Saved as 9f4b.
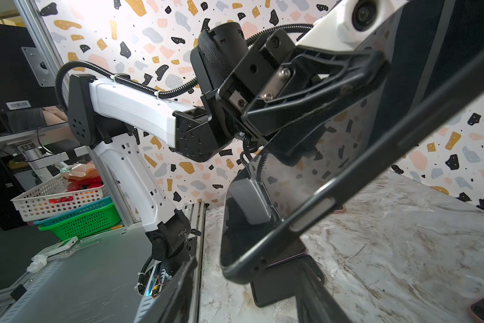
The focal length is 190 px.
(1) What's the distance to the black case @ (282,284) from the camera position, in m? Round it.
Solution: approx. 0.39m
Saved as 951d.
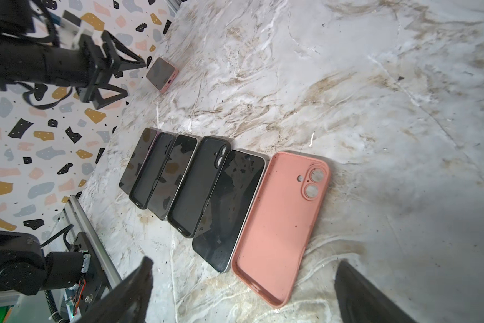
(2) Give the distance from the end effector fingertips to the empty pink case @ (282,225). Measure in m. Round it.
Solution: approx. 0.13m
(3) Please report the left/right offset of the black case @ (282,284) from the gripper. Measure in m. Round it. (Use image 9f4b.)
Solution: 0.08m to the right
